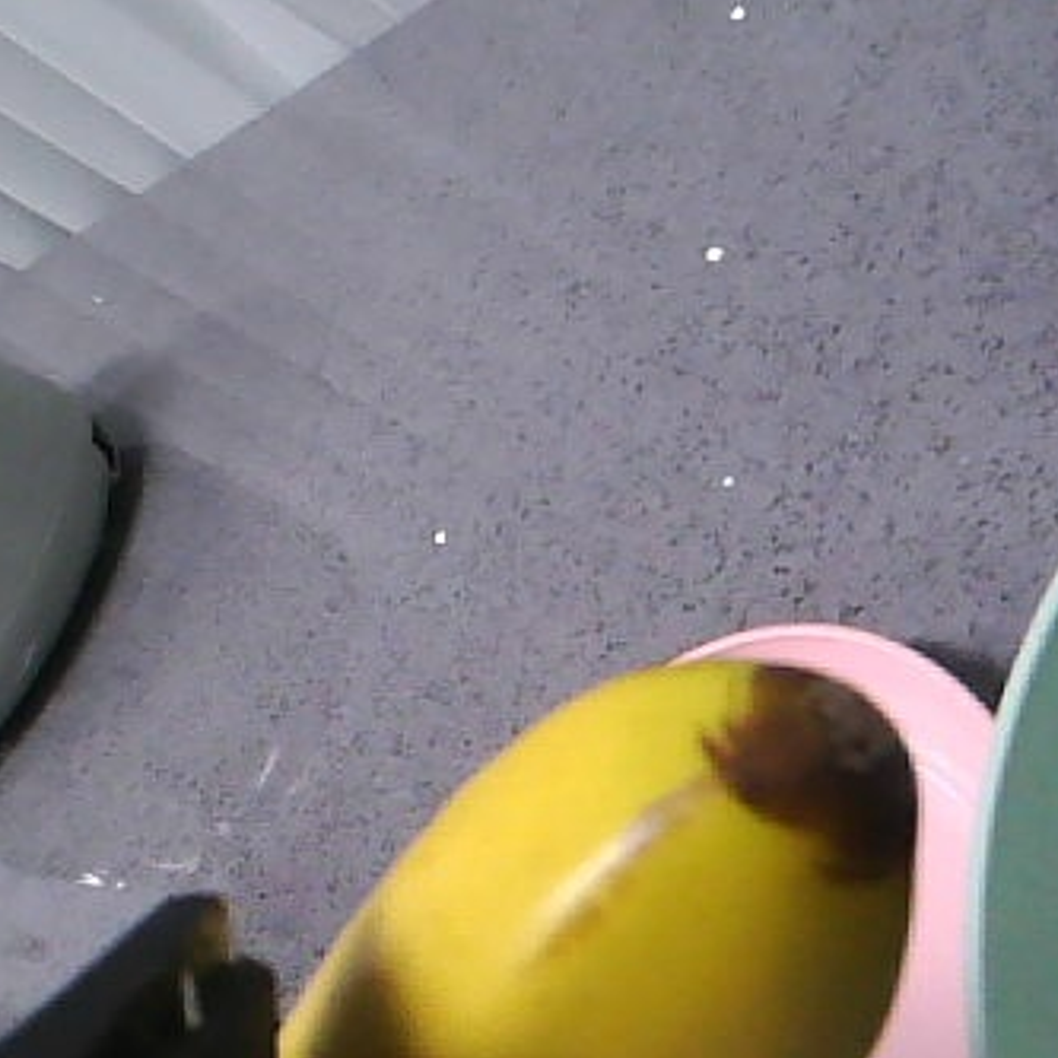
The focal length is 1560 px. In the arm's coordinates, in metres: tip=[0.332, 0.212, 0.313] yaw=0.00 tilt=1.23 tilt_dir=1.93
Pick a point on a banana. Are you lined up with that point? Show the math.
Banana: pixel (605, 999)
Going straight down, the gripper lands at: (681, 997)
Offset right in the picture ≈ 0.006 m, ignoring height (the point only appears left of the landing spot because of the viewpoint)
Offset up in the picture ≈ -0.007 m
Picture right, in the arm's axes = (cos(yaw), sin(yaw)) = (cos(0.00), sin(0.00)) = (1.000, 0.000)
Picture up, in the arm's axes = (-sin(yaw), cos(yaw)) = (0.000, 1.000)
Move = offset right × picture right + offset up × picture up = 0.006 × (1.000, 0.000) + (-0.007) × (0.000, 1.000) = (0.006, -0.007) m
Target = tip + move = (0.332, 0.212) + (0.006, -0.007) = (0.338, 0.205) m
Length of the move = √(0.006² + (-0.007)²) = 0.009 m
Lined up (within 0.02 m)? 0.009 < 0.02, so yes
